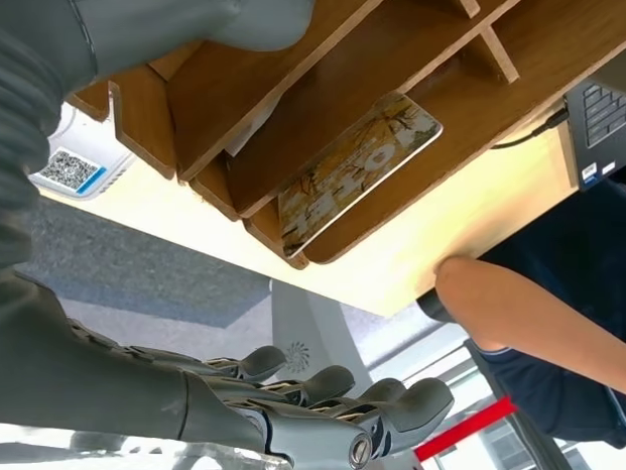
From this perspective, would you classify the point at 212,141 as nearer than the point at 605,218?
Yes

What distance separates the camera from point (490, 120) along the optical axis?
138mm

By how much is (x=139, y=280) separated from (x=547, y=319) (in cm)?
143.9

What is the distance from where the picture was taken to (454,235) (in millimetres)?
491

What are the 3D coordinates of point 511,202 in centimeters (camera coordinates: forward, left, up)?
(48.2, -22.5, 3.7)

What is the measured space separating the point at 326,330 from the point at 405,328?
1846 millimetres

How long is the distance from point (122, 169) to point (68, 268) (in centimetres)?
137.6

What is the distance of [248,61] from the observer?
0.140 m

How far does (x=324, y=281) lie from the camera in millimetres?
461

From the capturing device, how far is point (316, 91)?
0.485 ft

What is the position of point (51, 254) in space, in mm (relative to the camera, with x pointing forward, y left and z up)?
(1342, 793, -60)

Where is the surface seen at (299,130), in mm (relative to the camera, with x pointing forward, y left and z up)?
(146, 4, 35)

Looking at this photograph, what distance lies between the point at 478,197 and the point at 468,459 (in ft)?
10.409

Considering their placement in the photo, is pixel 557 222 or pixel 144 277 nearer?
pixel 557 222

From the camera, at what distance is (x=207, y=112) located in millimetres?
143

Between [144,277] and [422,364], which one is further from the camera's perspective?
[422,364]

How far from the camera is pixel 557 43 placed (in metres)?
0.132

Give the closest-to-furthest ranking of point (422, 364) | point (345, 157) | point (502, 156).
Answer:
1. point (345, 157)
2. point (502, 156)
3. point (422, 364)

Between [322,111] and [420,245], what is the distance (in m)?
0.361

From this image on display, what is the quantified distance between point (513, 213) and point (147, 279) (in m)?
1.386

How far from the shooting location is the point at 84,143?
0.208m

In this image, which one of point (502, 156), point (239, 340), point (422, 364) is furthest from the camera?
point (422, 364)

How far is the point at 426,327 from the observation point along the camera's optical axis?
312.9 centimetres
